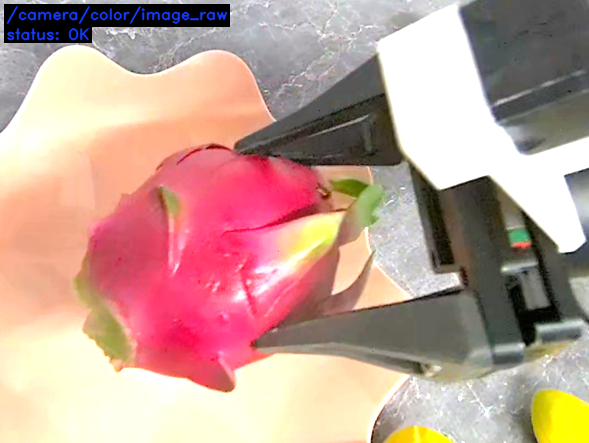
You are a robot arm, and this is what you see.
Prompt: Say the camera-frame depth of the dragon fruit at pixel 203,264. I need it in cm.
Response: 20.7

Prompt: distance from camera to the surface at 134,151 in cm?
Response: 33.7

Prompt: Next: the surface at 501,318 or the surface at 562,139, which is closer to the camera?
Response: surface at 562,139

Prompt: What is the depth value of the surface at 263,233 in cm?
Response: 21.3

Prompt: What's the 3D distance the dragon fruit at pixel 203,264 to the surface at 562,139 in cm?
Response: 11.6

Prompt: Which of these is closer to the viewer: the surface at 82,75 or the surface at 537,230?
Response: surface at 537,230

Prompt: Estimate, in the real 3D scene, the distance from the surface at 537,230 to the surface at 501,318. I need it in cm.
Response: 2.9

